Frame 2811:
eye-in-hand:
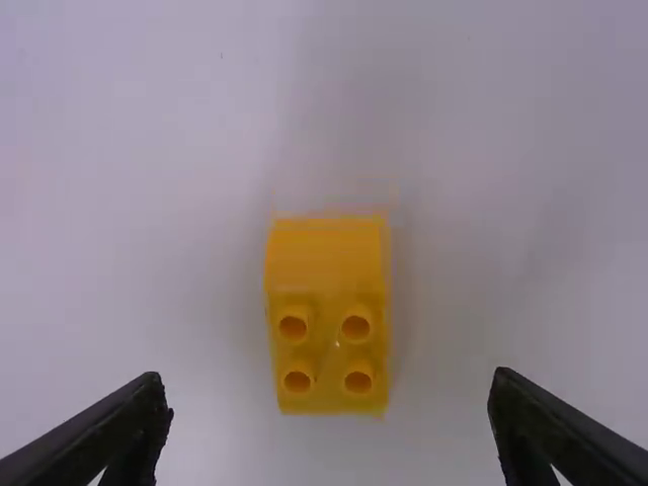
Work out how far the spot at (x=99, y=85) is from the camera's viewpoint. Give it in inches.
4.4 inches.
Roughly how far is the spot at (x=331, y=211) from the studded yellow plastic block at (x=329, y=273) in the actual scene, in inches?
1.0 inches.
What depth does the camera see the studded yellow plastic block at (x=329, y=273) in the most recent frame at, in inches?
3.9 inches.
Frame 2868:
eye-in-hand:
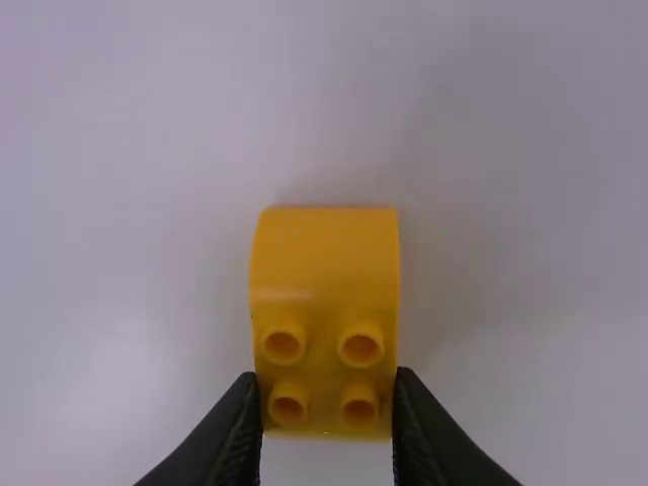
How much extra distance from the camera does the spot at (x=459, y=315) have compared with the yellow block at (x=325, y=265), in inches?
0.8 inches.
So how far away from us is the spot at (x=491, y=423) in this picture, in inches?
4.5 inches.
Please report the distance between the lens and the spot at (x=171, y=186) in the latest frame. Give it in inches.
3.8 inches.
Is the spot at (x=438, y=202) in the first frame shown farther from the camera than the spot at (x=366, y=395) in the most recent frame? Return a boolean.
True
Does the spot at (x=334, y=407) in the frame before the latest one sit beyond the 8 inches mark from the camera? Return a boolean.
False
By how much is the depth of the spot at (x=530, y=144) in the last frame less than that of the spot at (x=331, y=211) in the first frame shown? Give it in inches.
1.1 inches.
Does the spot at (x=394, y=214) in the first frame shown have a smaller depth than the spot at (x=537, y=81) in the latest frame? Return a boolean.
False
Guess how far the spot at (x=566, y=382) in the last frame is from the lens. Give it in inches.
4.2 inches.
